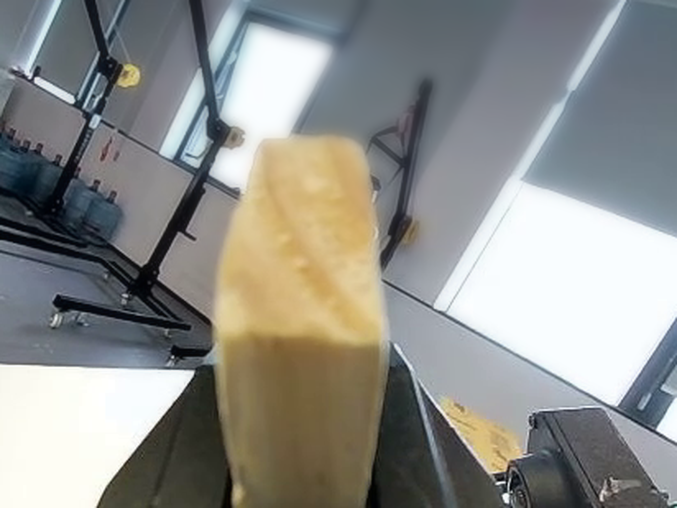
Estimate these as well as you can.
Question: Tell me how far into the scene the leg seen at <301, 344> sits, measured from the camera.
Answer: around 5.2 centimeters

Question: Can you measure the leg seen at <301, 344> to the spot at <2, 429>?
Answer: around 45.7 centimeters

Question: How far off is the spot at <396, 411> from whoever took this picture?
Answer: around 6.8 centimeters

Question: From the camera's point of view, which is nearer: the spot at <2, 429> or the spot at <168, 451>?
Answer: the spot at <168, 451>

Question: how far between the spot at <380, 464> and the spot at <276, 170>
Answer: around 4.1 centimeters

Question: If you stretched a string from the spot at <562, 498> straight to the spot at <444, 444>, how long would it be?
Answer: around 13.1 centimeters

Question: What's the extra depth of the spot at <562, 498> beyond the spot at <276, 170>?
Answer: around 9.7 centimeters

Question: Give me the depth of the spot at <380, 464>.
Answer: around 6.1 centimeters

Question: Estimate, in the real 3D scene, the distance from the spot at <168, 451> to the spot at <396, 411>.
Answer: around 3.1 centimeters

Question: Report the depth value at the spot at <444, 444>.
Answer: around 6.5 centimeters

